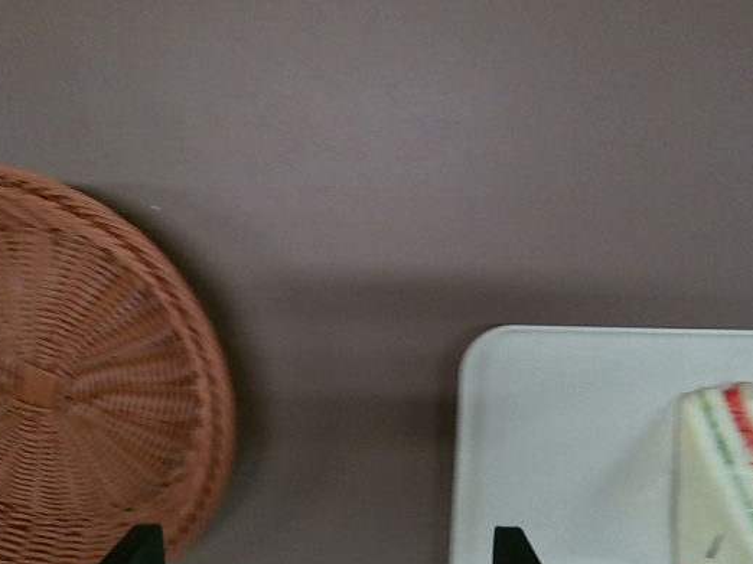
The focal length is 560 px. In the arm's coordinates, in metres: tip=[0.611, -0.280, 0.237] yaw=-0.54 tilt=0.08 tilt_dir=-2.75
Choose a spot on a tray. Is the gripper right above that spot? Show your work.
Tray: pixel (557, 460)
Where the gripper would land: (371, 351)
Offset right in the picture ~ 0.134 m
Offset up in the picture ~ -0.082 m
Picture right, in the arm's axes = (cos(yaw), sin(yaw)) = (cos(-0.54), sin(-0.54)) = (0.858, -0.514)
Picture up, in the arm's axes = (-sin(yaw), cos(yaw)) = (0.514, 0.858)
Move = offset right * picture right + offset up * picture up = 0.134 * (0.858, -0.514) + (-0.082) * (0.514, 0.858) = (0.073, -0.139) m
New position = tip + move = (0.611, -0.280) + (0.073, -0.139) = (0.684, -0.419) m
Distance to move = sqrt(0.073**2 + (-0.139)**2) = 0.157 m
Lined up (within 0.02 m)? 0.157 >= 0.02, so no
